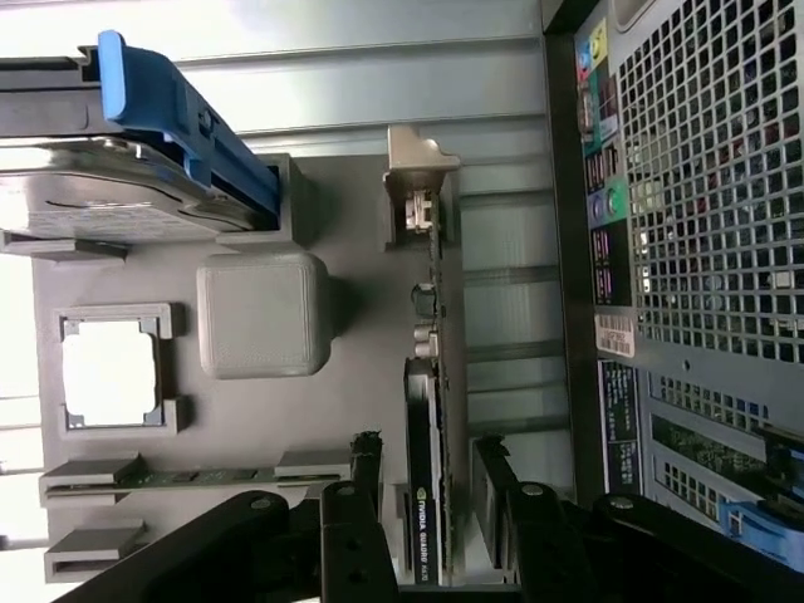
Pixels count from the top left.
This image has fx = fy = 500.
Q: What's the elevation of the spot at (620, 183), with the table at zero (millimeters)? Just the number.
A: 51
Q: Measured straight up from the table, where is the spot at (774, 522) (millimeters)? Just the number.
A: 131
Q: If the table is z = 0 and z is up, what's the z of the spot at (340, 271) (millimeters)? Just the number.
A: 0
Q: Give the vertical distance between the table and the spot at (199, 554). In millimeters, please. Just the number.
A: 173
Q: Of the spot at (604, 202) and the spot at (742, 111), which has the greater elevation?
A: spot at (742, 111)
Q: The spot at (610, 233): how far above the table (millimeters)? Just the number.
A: 39
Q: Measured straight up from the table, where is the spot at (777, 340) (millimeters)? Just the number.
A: 130
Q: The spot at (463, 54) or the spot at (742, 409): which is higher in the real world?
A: spot at (742, 409)
